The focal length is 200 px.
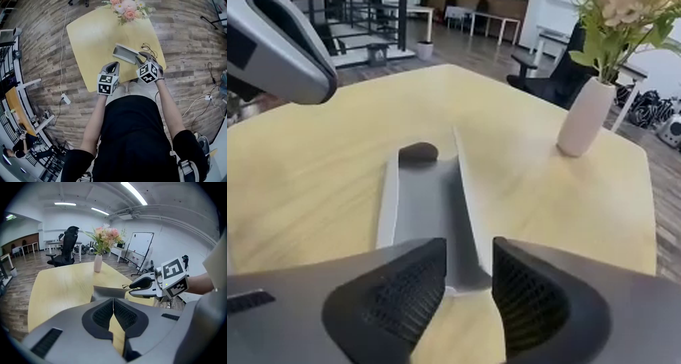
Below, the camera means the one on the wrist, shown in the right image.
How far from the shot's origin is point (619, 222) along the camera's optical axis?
22.6 cm

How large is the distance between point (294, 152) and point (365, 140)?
10.4 cm

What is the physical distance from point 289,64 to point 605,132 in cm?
54.5

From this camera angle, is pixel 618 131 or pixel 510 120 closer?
pixel 510 120

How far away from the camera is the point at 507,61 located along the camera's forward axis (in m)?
3.397

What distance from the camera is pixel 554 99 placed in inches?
44.86

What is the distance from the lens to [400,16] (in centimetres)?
237.4

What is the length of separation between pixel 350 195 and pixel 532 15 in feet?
18.570

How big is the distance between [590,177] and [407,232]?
10.74 inches

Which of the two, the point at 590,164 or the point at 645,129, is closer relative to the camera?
the point at 590,164

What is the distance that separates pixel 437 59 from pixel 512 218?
339.7cm

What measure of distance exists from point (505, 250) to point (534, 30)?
18.553 ft

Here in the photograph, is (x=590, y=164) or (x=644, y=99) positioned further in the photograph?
(x=644, y=99)

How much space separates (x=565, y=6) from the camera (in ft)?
10.354

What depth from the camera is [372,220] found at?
0.203m

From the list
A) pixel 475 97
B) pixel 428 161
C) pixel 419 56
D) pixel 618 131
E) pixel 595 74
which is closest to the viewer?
pixel 428 161

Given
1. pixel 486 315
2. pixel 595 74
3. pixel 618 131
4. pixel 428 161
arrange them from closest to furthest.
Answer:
1. pixel 486 315
2. pixel 428 161
3. pixel 595 74
4. pixel 618 131

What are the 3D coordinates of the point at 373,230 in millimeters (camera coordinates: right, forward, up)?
(-78, 197, -48)

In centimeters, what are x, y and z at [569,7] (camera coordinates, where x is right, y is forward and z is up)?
(260.3, 312.0, 382.6)

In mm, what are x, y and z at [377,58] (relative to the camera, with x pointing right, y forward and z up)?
(-1085, 2393, 1640)

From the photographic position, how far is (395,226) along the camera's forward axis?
0.644 feet

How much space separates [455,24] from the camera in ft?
15.986

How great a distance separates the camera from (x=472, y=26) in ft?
15.031
